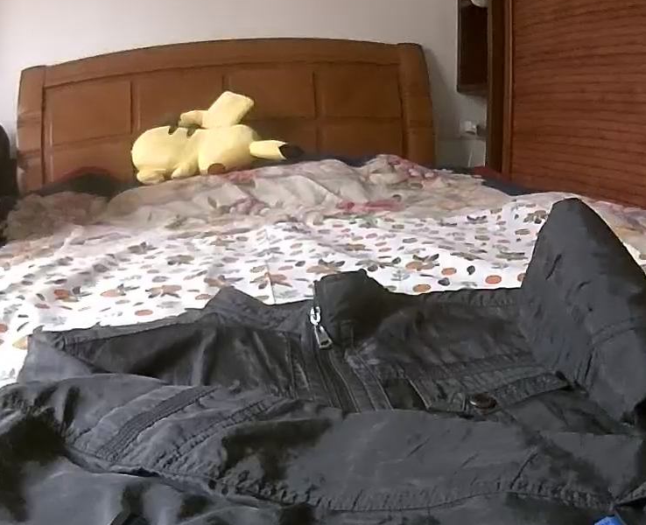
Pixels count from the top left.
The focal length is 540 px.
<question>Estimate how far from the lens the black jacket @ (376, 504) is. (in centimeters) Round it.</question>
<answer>23</answer>
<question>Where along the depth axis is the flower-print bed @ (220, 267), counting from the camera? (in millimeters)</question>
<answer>779</answer>
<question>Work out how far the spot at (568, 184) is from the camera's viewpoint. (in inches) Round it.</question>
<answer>54</answer>
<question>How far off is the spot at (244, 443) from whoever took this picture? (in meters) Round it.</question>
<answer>0.28</answer>
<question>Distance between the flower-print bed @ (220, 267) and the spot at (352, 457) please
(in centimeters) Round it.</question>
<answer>54</answer>
